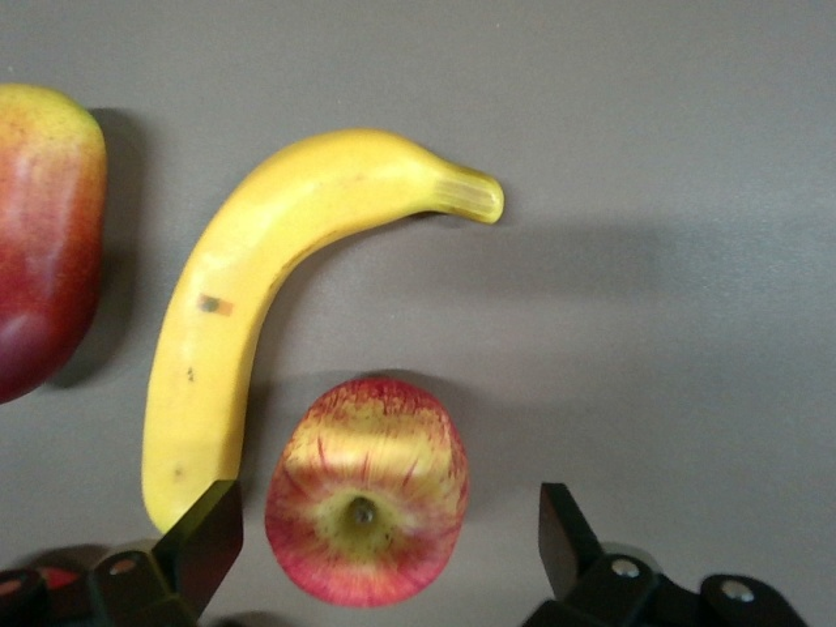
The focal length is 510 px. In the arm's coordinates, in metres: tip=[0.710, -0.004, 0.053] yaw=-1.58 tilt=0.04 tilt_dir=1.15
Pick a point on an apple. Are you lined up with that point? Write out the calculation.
Apple: at (369, 510)
Where the gripper would land: (390, 510)
Error right in the image ≈ -0.007 m
Error up in the image ≈ 0.001 m
Image right, in the arm's axes = (cos(yaw), sin(yaw)) = (cos(-1.58), sin(-1.58)) = (-0.009, -1.000)
Image up, in the arm's axes = (-sin(yaw), cos(yaw)) = (1.000, -0.009)
Move = error right × image right + error up × image up = -0.007 × (-0.009, -1.000) + 0.001 × (1.000, -0.009) = (0.001, 0.007) m
Target = tip + move = (0.710, -0.004) + (0.001, 0.007) = (0.711, 0.003) m
Distance to move = √(0.001² + 0.007²) = 0.007 m
Lined up (within 0.02 m)? 0.007 < 0.02, so yes
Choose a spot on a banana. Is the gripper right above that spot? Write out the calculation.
Banana: at (261, 314)
Where the gripper would land: (390, 510)
Error right in the image ≈ -0.050 m
Error up in the image ≈ 0.063 m
Image right, in the arm's axes = (cos(yaw), sin(yaw)) = (cos(-1.58), sin(-1.58)) = (-0.009, -1.000)
Image up, in the arm's axes = (-sin(yaw), cos(yaw)) = (1.000, -0.009)
Move = error right × image right + error up × image up = -0.050 × (-0.009, -1.000) + 0.063 × (1.000, -0.009) = (0.063, 0.049) m
Target = tip + move = (0.710, -0.004) + (0.063, 0.049) = (0.773, 0.045) m
Distance to move = √(0.063² + 0.049²) = 0.080 m
Lined up (within 0.02 m)? 0.080 ≥ 0.02, so no
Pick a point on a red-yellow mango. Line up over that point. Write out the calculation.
Red-yellow mango: at (46, 235)
Where the gripper would land: (390, 510)
Error right in the image ≈ -0.119 m
Error up in the image ≈ 0.092 m
Image right, in the arm's axes = (cos(yaw), sin(yaw)) = (cos(-1.58), sin(-1.58)) = (-0.009, -1.000)
Image up, in the arm's axes = (-sin(yaw), cos(yaw)) = (1.000, -0.009)
Move = error right × image right + error up × image up = -0.119 × (-0.009, -1.000) + 0.092 × (1.000, -0.009) = (0.093, 0.118) m
Target = tip + move = (0.710, -0.004) + (0.093, 0.118) = (0.803, 0.114) m
Distance to move = √(0.093² + 0.118²) = 0.150 m
Lined up before the move (within 0.02 m)? 0.150 ≥ 0.02, so no
